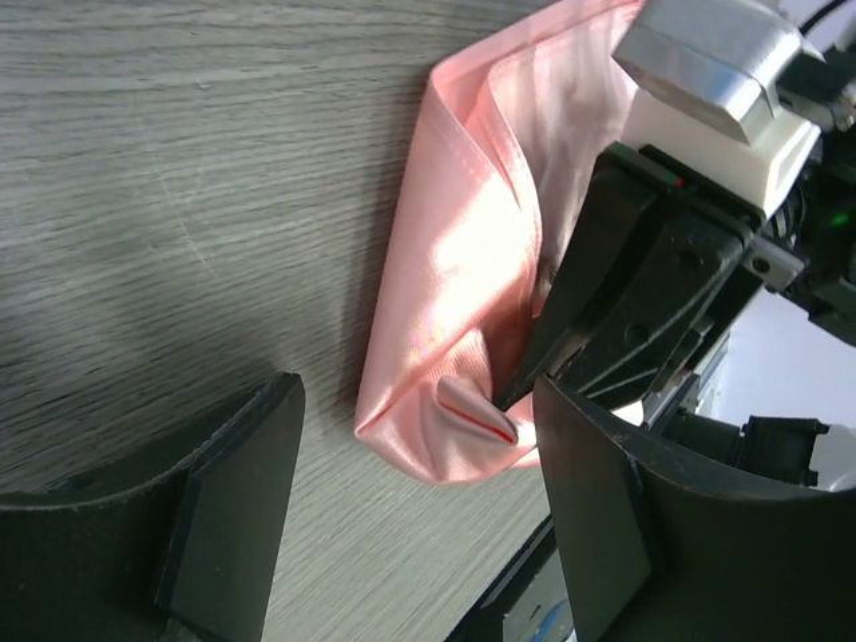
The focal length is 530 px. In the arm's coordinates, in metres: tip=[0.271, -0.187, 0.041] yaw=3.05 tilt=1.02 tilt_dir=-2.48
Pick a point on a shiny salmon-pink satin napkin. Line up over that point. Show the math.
Shiny salmon-pink satin napkin: at (522, 113)
Where the gripper would land: (341, 364)
Gap right in the image ≈ 0.089 m
Gap up in the image ≈ 0.083 m
Image right, in the arm's axes = (cos(yaw), sin(yaw)) = (cos(3.05), sin(3.05)) = (-0.996, 0.091)
Image up, in the arm's axes = (-sin(yaw), cos(yaw)) = (-0.091, -0.996)
Move = gap right × image right + gap up × image up = 0.089 × (-0.996, 0.091) + 0.083 × (-0.091, -0.996) = (-0.096, -0.075) m
New position = tip + move = (0.271, -0.187) + (-0.096, -0.075) = (0.175, -0.262) m
Distance to move = √((-0.096)² + (-0.075)²) = 0.122 m
Lined up before moving (within 0.02 m)? 0.122 ≥ 0.02, so no
